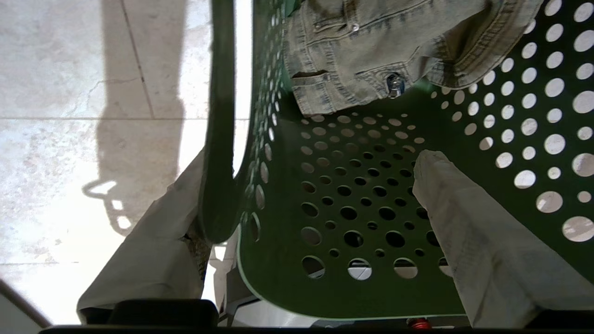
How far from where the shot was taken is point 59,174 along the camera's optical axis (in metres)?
0.548

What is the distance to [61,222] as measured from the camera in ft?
2.027

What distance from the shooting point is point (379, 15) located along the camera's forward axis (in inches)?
11.35

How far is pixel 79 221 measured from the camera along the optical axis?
618 mm

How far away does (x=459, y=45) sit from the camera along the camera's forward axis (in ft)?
1.025

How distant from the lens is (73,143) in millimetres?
510

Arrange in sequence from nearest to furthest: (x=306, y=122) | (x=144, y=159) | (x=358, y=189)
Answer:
(x=358, y=189) < (x=306, y=122) < (x=144, y=159)

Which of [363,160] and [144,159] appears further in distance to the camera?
[144,159]

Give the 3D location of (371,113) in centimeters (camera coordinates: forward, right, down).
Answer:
(41.8, 10.5, -8.0)

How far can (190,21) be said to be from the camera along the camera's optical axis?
16.10 inches

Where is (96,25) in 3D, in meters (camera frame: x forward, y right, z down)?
(0.407, -0.273, -0.199)

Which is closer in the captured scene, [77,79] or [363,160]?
[363,160]

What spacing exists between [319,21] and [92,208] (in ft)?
1.859

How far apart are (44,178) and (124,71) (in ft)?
0.943

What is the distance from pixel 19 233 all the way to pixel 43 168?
210mm

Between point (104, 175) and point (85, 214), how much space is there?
123mm

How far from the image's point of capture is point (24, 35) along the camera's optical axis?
0.412 m

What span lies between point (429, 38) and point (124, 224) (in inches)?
25.21

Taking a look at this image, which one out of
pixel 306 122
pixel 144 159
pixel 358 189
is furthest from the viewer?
pixel 144 159

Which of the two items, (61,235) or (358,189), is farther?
(61,235)

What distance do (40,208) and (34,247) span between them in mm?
134

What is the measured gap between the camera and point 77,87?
455 mm

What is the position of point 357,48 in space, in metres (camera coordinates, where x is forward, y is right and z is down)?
(0.319, 0.065, -0.130)
